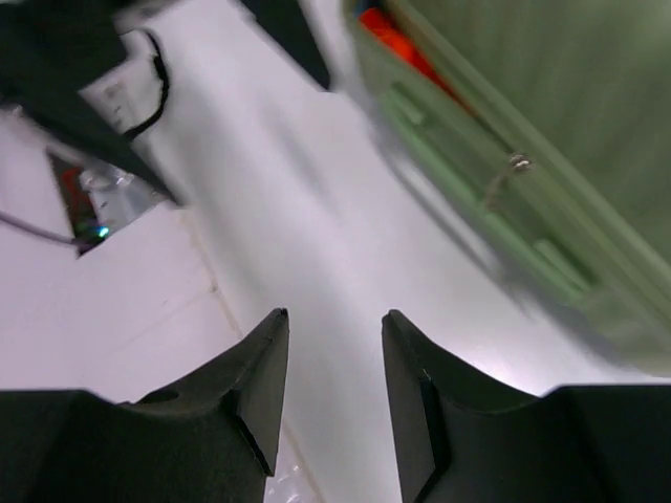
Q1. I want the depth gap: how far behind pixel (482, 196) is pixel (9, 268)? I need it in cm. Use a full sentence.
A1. Pixel (9, 268) sits deeper in the scene than pixel (482, 196), by 16.9 cm.

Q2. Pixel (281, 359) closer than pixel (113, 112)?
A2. Yep.

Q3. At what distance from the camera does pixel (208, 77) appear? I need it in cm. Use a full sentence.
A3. Pixel (208, 77) is at a depth of 50.1 cm.

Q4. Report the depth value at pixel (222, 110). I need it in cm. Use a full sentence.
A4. In camera coordinates, pixel (222, 110) has a depth of 48.0 cm.

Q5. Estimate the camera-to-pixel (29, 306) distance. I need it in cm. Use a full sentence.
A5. Along the camera's viewing axis, pixel (29, 306) is 44.8 cm out.

